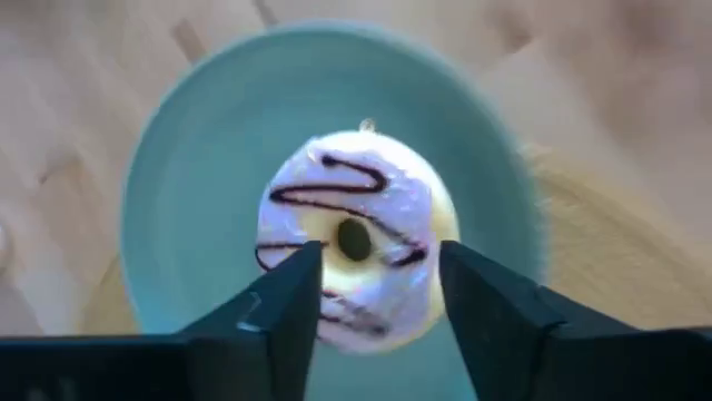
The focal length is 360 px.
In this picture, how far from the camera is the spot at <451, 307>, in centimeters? About 10 centimeters.
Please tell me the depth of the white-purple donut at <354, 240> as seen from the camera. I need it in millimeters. About 122 millimeters.
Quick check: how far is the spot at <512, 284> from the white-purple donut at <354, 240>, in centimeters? About 6 centimeters.
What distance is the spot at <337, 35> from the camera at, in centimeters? About 16 centimeters.
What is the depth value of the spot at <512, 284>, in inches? About 3 inches.
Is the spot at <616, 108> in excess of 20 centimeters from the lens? No.
